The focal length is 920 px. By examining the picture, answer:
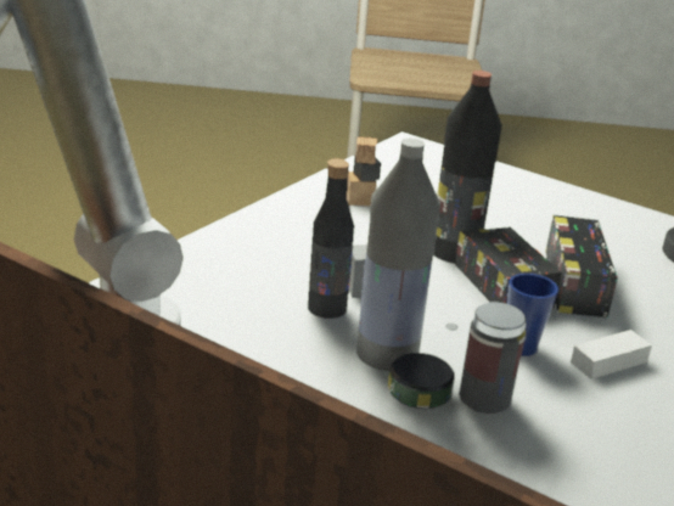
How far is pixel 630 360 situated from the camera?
1278 millimetres

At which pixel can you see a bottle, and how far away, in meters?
(331, 247), 1.293 meters

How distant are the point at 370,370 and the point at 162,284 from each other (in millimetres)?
295

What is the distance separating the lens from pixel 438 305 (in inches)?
55.20

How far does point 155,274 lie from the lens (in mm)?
1187

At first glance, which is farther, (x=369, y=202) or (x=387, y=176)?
(x=369, y=202)

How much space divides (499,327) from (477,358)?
0.174 feet

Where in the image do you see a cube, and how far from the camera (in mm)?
[366, 150], 1654 mm

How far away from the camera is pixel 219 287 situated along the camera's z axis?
1403 millimetres

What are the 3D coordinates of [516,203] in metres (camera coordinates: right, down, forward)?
(0.345, -0.095, 1.767)

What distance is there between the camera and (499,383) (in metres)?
1.141

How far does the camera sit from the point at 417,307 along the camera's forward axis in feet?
3.950

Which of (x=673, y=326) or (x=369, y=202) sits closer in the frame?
(x=673, y=326)

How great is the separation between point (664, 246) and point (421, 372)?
662 millimetres

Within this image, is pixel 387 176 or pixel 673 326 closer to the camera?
pixel 387 176

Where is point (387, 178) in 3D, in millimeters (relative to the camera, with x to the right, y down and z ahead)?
(63, -93, 1150)

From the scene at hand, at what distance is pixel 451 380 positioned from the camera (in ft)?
3.850

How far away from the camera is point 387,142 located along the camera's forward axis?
2001 millimetres

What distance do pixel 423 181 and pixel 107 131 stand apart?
1.237 ft

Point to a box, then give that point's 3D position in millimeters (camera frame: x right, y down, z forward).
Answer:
[500, 260], at (251, 12, 1409)
